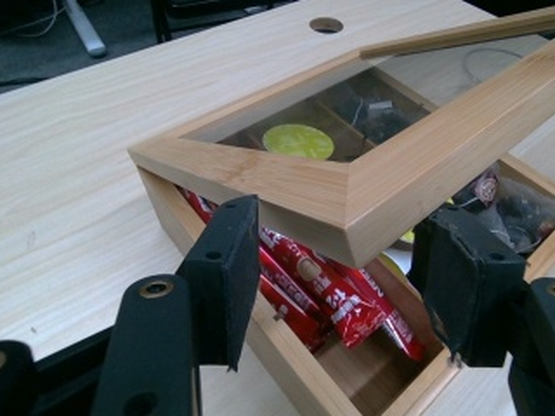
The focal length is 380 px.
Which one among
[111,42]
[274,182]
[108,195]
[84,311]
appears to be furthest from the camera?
[111,42]

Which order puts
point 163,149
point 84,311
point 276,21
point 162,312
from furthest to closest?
point 276,21 → point 84,311 → point 163,149 → point 162,312

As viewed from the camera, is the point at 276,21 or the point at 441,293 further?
the point at 276,21

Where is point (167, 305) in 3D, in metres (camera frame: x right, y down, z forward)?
(-0.019, 0.017, 0.066)

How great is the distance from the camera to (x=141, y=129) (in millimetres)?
405

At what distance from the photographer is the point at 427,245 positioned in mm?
91

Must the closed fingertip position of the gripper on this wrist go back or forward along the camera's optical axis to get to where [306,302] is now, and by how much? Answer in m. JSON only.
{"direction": "forward", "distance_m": 0.100}

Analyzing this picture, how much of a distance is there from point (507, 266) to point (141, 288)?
0.223 feet

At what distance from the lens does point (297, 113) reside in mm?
288

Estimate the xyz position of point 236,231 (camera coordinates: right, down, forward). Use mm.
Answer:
(-9, 5, 86)

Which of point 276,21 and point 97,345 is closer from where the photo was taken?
point 97,345

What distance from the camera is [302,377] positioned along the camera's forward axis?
0.182 metres

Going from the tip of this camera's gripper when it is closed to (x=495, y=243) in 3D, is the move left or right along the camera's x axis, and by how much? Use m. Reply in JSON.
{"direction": "right", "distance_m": 0.026}

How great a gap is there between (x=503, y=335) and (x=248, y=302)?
2.17 inches

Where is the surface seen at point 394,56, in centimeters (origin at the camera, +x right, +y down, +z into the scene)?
(10.7, -13.9, 33.6)

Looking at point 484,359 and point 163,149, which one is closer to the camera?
point 484,359

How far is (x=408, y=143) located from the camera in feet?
0.416

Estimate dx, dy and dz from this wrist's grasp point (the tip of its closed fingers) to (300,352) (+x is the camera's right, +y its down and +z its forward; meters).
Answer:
(-0.007, 0.065, 0.077)

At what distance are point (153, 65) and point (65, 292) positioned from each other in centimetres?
30.5

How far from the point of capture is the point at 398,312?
0.216 m

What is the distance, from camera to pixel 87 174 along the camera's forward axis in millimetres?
365

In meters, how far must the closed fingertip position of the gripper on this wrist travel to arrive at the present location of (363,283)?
0.120

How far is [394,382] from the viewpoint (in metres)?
0.244

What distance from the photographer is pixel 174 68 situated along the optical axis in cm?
47.4

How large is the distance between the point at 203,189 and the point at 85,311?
0.160m

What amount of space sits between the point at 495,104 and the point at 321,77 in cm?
22.7

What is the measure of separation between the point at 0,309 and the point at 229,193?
23.0cm
